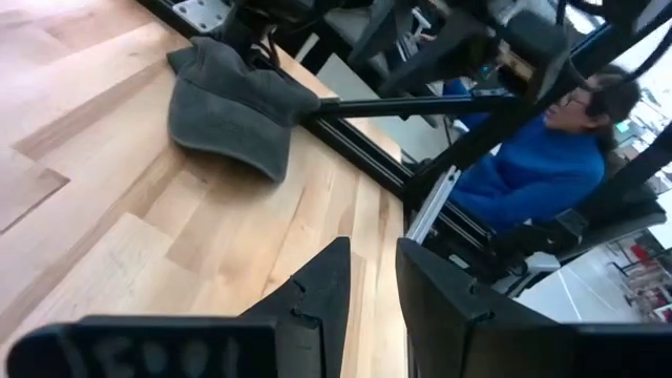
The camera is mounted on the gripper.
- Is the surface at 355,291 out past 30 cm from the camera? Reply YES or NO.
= YES.
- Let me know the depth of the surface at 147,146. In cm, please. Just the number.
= 31.8
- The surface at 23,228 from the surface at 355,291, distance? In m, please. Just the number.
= 0.291
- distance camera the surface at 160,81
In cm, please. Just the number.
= 37.8
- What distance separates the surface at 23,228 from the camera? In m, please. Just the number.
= 0.219
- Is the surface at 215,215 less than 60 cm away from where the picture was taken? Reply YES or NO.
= YES.
